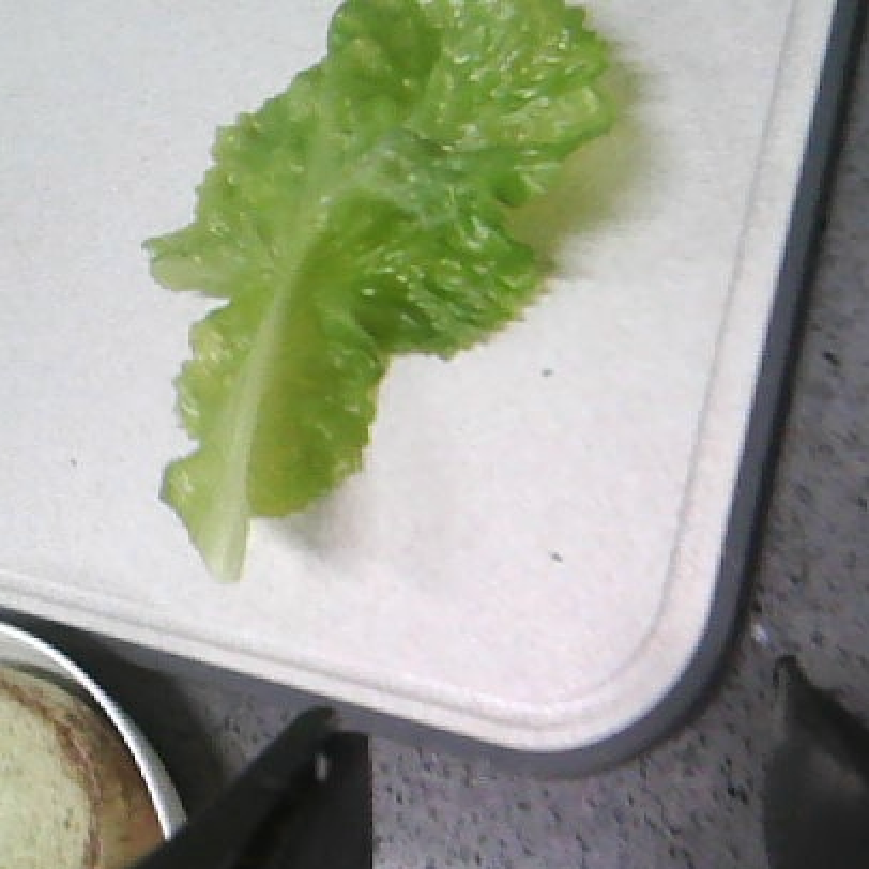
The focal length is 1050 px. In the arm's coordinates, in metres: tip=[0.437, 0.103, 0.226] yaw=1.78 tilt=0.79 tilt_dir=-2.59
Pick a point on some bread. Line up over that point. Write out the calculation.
Bread: at (7, 803)
Going straight down, the gripper lands at: (745, 833)
Offset right in the picture ≈ -0.161 m
Offset up in the picture ≈ 0.012 m
Picture right, in the arm's axes = (cos(yaw), sin(yaw)) = (cos(1.78), sin(1.78)) = (-0.208, 0.978)
Picture up, in the arm's axes = (-sin(yaw), cos(yaw)) = (-0.978, -0.208)
Move = offset right × picture right + offset up × picture up = -0.161 × (-0.208, 0.978) + 0.012 × (-0.978, -0.208) = (0.022, -0.160) m
Target = tip + move = (0.437, 0.103) + (0.022, -0.160) = (0.459, -0.057) m
Distance to move = √(0.022² + (-0.160)²) = 0.162 m
Lined up before moving (within 0.02 m)? 0.162 ≥ 0.02, so no
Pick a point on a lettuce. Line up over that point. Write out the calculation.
Lettuce: at (349, 240)
Going straight down, the gripper lands at: (745, 833)
Offset right in the picture ≈ -0.080 m
Offset up in the picture ≈ 0.142 m
Picture right, in the arm's axes = (cos(yaw), sin(yaw)) = (cos(1.78), sin(1.78)) = (-0.208, 0.978)
Picture up, in the arm's axes = (-sin(yaw), cos(yaw)) = (-0.978, -0.208)
Move = offset right × picture right + offset up × picture up = -0.080 × (-0.208, 0.978) + 0.142 × (-0.978, -0.208) = (-0.122, -0.108) m
Target = tip + move = (0.437, 0.103) + (-0.122, -0.108) = (0.315, -0.005) m
Distance to move = √((-0.122)² + (-0.108)²) = 0.163 m
Lined up before moving (within 0.02 m)? 0.163 ≥ 0.02, so no
